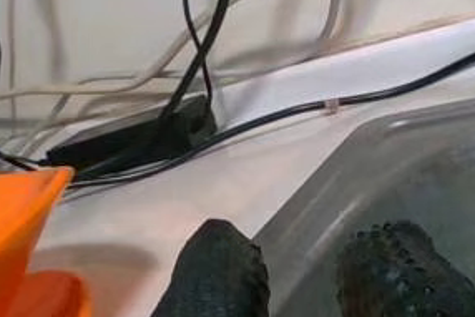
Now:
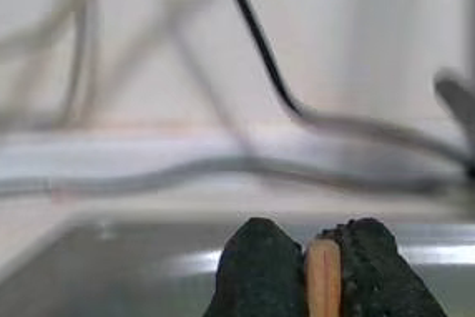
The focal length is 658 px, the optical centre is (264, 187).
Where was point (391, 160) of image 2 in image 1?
out of view
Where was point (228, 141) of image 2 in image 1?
out of view
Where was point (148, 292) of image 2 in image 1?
[459, 172]
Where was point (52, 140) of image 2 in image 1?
[318, 65]
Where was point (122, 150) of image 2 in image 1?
[389, 59]
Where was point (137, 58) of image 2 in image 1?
out of view
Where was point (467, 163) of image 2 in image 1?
out of view
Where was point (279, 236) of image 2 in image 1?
on the gripper
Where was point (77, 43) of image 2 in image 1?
out of view
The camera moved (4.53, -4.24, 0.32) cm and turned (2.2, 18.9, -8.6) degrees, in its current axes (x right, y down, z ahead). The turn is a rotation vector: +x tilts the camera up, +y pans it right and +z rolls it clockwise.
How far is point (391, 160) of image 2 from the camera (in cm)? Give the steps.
Match in image 1: out of view, so can't triangulate
Depth ~ 41.9 cm
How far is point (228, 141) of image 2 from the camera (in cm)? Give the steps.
Match in image 1: out of view, so can't triangulate
Depth ~ 45.0 cm
